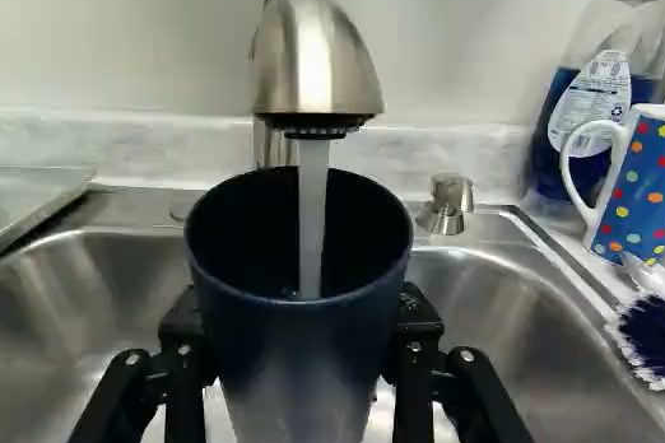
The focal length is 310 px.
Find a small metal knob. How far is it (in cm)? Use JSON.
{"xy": [449, 203], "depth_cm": 32.7}
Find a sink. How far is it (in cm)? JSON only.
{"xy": [43, 308], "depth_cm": 32.9}
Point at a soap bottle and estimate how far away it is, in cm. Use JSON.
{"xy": [604, 91], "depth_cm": 29.5}
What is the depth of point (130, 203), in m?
0.40
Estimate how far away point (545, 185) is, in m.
0.36
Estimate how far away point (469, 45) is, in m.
0.36
